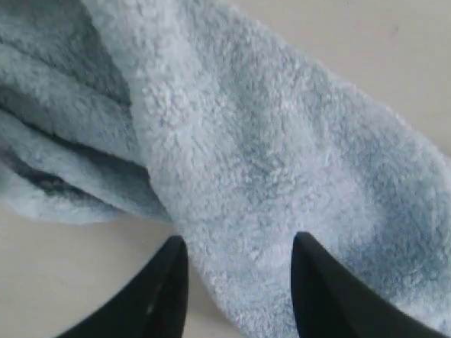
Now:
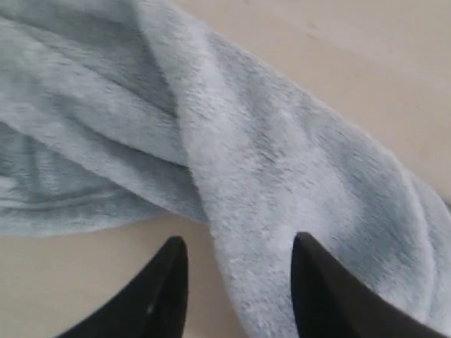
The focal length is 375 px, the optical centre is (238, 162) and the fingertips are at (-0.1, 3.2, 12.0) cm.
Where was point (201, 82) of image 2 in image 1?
[164, 73]
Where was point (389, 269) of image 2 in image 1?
[411, 284]
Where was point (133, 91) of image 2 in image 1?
[71, 75]
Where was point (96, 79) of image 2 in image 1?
[17, 60]
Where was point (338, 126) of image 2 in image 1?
[362, 116]
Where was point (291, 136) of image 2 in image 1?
[293, 137]
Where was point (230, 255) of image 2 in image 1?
[211, 273]
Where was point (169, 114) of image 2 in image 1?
[123, 105]
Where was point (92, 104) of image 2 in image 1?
[17, 92]
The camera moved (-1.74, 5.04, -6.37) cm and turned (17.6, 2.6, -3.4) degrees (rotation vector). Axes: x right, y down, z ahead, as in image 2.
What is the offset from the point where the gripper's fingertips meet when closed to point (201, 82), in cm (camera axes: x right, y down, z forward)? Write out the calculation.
Match in image 1: (164, 73)
Lens distortion: small
Without the rotation = (164, 73) rotated by (-17.6, -2.6, 3.4) degrees = (150, 185)
Shift in y = 185 - 82 = 103 px
Pixels from centre = 185 - 162 = 23 px
Depth = (focal length * move down - pixels from centre * move ahead) / shift = (375 * 5.04 - 23 * (-6.37)) / 103 = (1890 - (-146.51)) / 103 = 2036.51 / 103 = 19.8 cm
Right of the camera = (x - centre x) * depth / focal length = (201 - 238) * 19.8 / 375 = -2.0 cm
Down from the camera = (y - centre y) * depth / focal length = (82 - 162) * 19.8 / 375 = -4.2 cm
Offset = (right, down, depth) - fingertips = (-2.0, -4.2, 19.8) - (-0.1, 3.2, 12.0) = (-1.9, -7.4, 7.8) cm
Would closing now pinch that exact spot? no
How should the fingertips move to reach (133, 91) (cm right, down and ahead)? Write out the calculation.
Match in image 1: (71, 75)
Lens distortion: small
Without the rotation = (71, 75) rotated by (-17.6, -2.6, 3.4) degrees = (57, 181)
Shift in y = 181 - 91 = 90 px
Pixels from centre = 181 - 162 = 19 px
Depth = (focal length * move down - pixels from centre * move ahead) / shift = (375 * 5.04 - 19 * (-6.37)) / 90 = (1890 - (-121.03)) / 90 = 2011.03 / 90 = 22.3 cm
Right of the camera = (x - centre x) * depth / focal length = (133 - 238) * 22.3 / 375 = -6.2 cm
Down from the camera = (y - centre y) * depth / focal length = (91 - 162) * 22.3 / 375 = -4.2 cm
Offset = (right, down, depth) - fingertips = (-6.2, -4.2, 22.3) - (-0.1, 3.2, 12.0) = (-6.1, -7.4, 10.3) cm
Would closing now pinch that exact spot? no
